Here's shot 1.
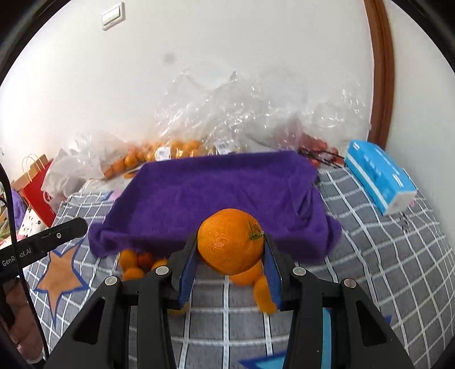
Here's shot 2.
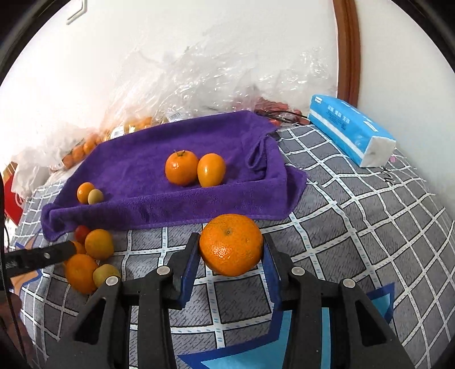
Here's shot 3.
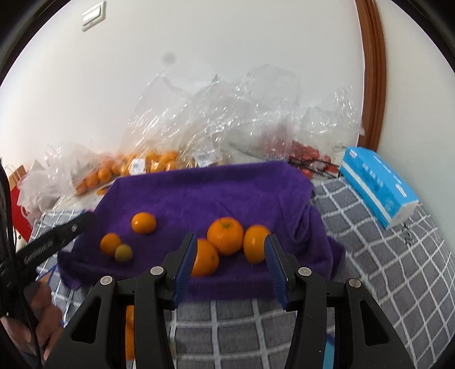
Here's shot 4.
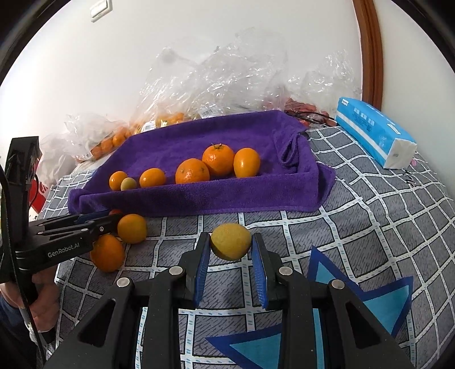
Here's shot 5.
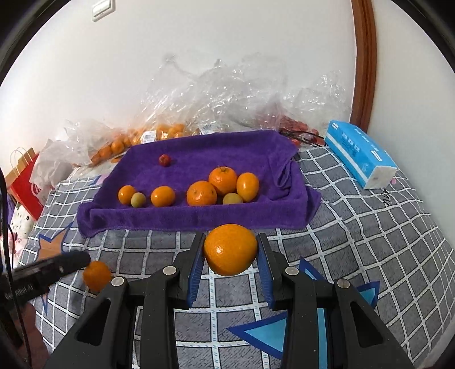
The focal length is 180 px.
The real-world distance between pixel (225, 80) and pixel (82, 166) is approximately 48.0 centimeters.
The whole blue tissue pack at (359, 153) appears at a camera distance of 23.6 centimeters.
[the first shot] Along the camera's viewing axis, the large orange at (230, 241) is 9.6 centimeters out.
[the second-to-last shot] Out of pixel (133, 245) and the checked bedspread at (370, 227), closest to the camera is the checked bedspread at (370, 227).
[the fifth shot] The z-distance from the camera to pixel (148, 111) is 38.4 centimeters.
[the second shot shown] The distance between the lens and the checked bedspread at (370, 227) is 12.9 centimeters.
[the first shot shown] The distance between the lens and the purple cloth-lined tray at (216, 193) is 30.3 centimeters.
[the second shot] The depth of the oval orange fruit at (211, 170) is 18.4 centimeters.
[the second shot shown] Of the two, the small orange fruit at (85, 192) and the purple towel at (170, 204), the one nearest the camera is the purple towel.
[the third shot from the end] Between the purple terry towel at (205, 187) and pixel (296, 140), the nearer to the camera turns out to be the purple terry towel at (205, 187).
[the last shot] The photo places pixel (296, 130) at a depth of 36.8 centimeters.
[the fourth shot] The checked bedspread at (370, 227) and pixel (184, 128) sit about 33.9 centimeters from each other.
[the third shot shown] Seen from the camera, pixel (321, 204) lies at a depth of 25.1 centimeters.
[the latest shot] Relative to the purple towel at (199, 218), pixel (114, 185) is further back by 6.6 centimeters.
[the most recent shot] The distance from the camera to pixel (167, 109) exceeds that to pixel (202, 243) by 28.3 centimeters.
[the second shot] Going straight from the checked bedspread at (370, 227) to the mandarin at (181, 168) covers 20.9 centimeters.
